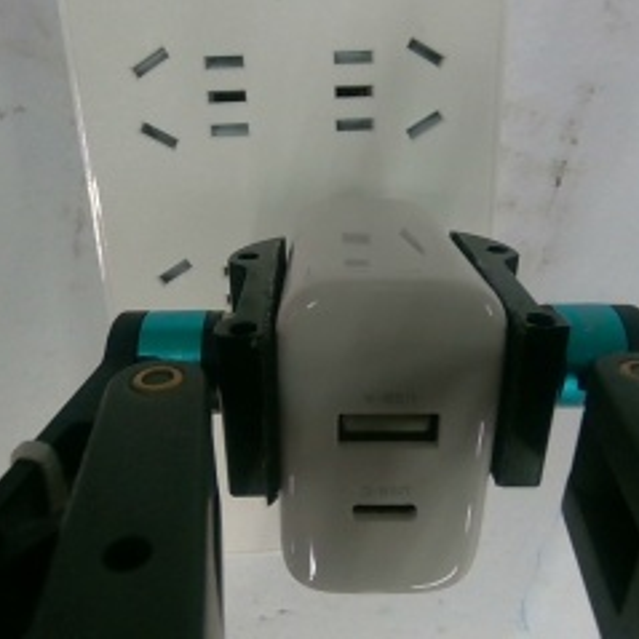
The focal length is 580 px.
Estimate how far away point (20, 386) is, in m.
0.165
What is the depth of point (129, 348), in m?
0.090
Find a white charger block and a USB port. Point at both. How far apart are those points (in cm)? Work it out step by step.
White charger block: pixel (389, 314), depth ≈ 8.0 cm
USB port: pixel (362, 429), depth ≈ 8.6 cm
Difference in the image plane ≈ 1.7 cm
Depth difference = 8.6 - 8.0 = 0.6 cm
Distance = sqrt(difference in the image plane^2 + depth difference^2) = sqrt(1.7^2 + 0.6^2) = 1.8 cm
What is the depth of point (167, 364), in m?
0.080
